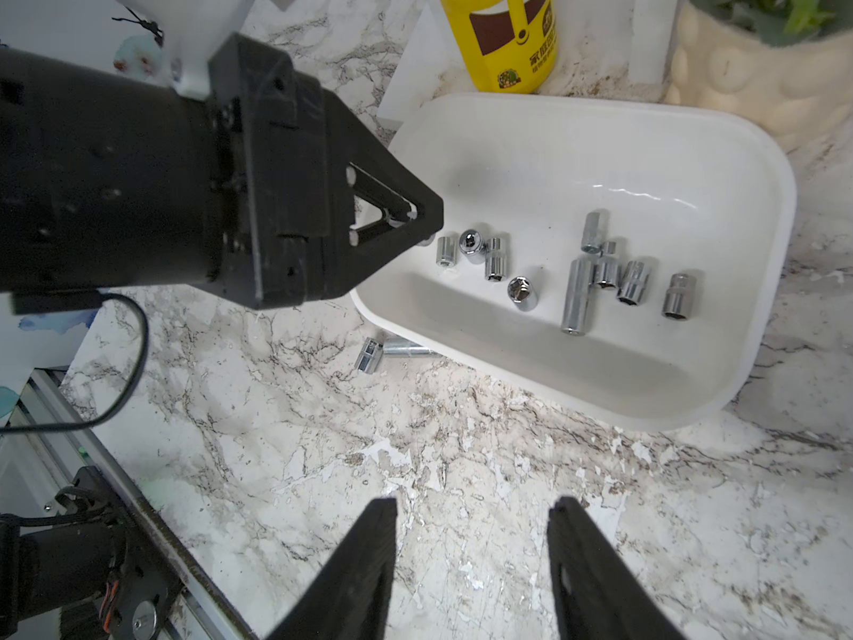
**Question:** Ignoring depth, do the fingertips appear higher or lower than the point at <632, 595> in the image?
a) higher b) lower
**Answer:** a

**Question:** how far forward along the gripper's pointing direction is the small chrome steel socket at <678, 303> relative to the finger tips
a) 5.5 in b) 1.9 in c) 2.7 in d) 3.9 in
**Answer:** a

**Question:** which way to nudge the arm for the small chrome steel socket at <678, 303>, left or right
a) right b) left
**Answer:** a

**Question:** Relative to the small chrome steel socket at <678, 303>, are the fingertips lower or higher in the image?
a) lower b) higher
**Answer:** a

